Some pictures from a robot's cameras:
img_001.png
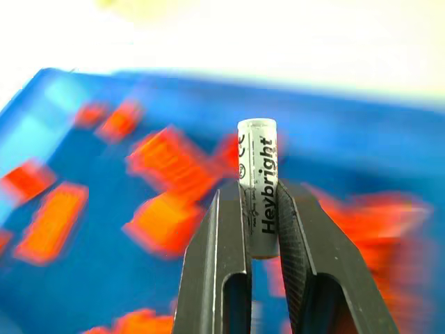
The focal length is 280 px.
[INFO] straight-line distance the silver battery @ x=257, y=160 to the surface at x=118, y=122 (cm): 19.4
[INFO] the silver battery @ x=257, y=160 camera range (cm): 9.3
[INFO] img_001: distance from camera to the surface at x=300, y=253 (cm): 6.4
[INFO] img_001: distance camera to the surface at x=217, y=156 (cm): 19.8
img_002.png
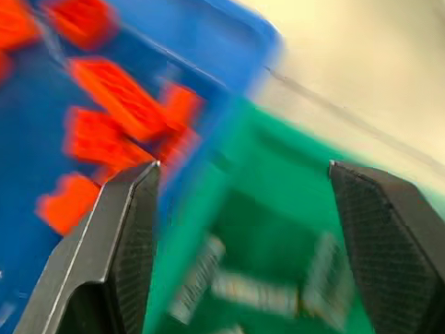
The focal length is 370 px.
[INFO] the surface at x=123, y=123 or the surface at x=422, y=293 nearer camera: surface at x=422, y=293
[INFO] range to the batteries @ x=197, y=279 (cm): 20.3
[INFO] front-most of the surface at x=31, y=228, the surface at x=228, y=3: surface at x=31, y=228
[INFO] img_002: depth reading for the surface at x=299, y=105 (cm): 25.9
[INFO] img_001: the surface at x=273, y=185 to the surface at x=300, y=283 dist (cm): 3.6
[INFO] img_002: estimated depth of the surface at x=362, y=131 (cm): 26.7
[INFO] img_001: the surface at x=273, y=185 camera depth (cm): 9.2
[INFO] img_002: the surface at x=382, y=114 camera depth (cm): 27.8
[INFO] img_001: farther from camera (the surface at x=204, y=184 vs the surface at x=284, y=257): surface at x=204, y=184
